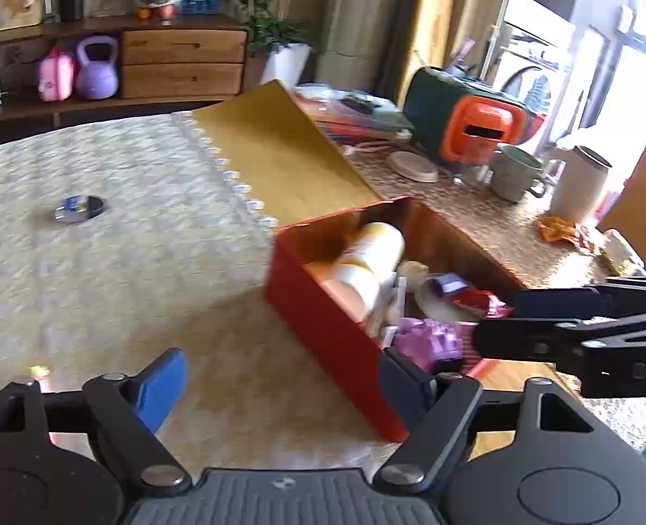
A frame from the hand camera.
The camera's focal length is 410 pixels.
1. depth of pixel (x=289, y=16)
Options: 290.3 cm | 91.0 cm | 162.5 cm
162.5 cm
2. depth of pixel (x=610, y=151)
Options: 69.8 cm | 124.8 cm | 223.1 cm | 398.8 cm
223.1 cm
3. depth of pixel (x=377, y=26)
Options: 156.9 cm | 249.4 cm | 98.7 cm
156.9 cm
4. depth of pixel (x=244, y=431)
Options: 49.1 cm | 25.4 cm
25.4 cm
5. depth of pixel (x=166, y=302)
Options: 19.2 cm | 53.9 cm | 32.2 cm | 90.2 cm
32.2 cm
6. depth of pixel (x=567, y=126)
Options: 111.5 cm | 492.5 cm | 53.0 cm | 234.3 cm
234.3 cm
